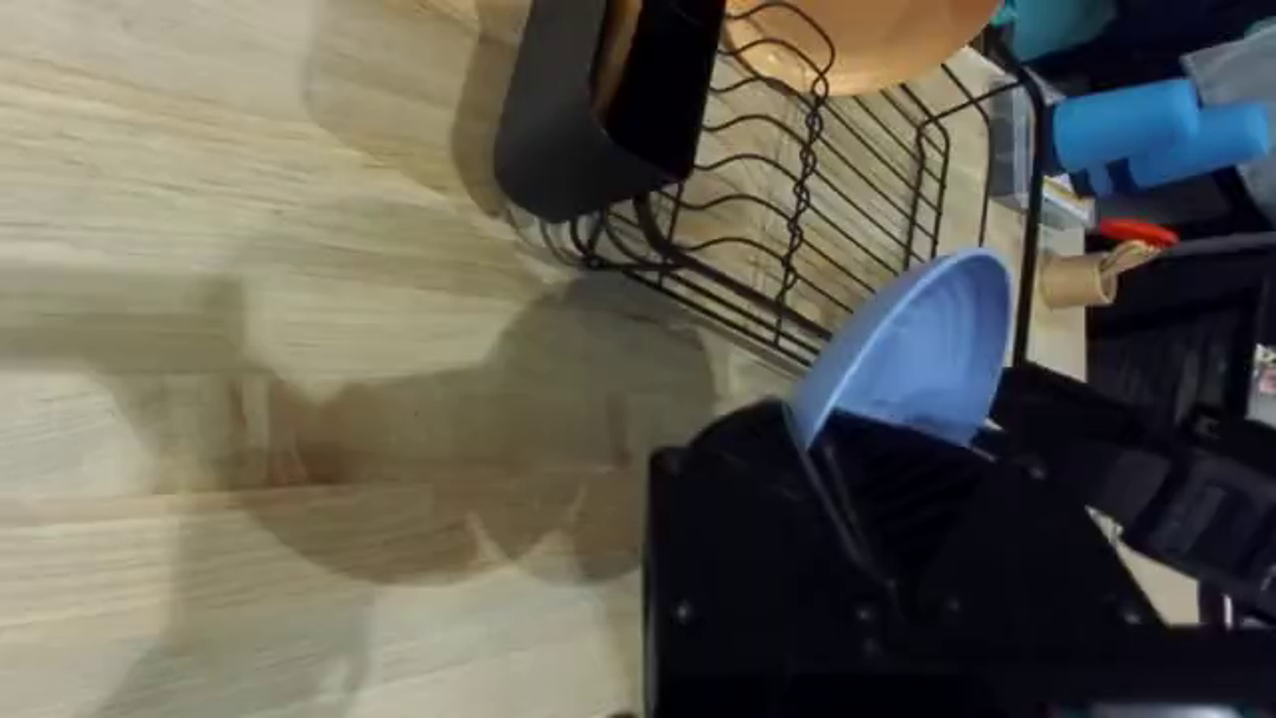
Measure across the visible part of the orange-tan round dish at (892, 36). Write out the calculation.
True size ≈ 15.0 cm
Edges: (736, 47), (957, 47)
Size in the image = 957 − 736 = 221 px
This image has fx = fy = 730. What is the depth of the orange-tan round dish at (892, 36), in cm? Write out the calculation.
Depth = focal length × true size / size in the image = 730 × 15.0 / 221 = 49.5 cm
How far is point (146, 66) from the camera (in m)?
0.282
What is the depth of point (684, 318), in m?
0.464
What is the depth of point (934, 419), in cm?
26.1
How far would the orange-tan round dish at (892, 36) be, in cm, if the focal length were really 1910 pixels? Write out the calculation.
Depth = focal length × true size / size in the image = 1910 × 15.0 / 221 = 129.6 cm
